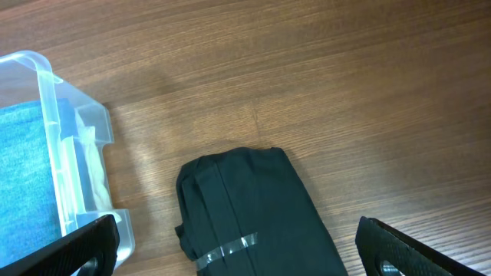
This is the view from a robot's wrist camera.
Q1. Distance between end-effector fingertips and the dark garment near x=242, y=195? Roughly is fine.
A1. Roughly 0.22 metres

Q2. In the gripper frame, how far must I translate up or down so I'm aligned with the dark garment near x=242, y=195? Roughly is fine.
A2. 0.13 metres down

